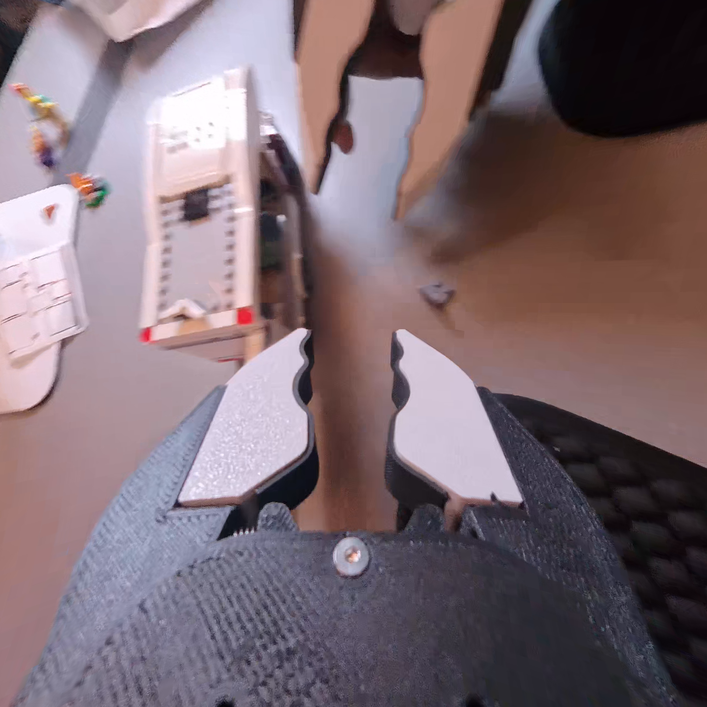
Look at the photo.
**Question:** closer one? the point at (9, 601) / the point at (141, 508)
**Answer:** The point at (141, 508)

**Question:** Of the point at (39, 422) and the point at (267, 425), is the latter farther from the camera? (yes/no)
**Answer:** No

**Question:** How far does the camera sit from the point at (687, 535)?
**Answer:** 0.136 m

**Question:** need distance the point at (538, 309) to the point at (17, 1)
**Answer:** 2.562 m

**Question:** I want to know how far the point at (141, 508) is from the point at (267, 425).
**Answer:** 0.030 m

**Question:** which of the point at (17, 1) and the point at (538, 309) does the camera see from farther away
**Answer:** The point at (17, 1)

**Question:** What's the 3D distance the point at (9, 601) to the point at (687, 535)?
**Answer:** 0.444 m

